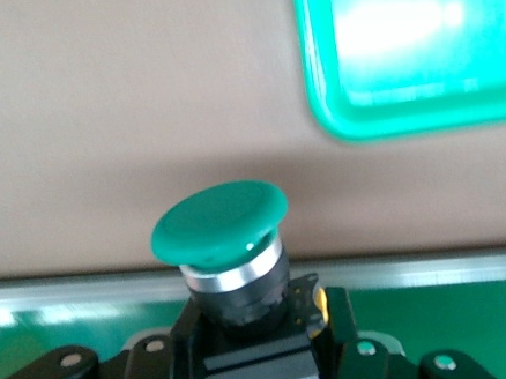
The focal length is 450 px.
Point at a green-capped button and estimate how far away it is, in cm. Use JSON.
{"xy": [220, 228], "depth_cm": 12.0}
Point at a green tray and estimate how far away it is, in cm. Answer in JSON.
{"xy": [437, 25], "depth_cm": 26.3}
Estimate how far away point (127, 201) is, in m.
0.282
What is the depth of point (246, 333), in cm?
12.2
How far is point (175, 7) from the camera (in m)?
0.268
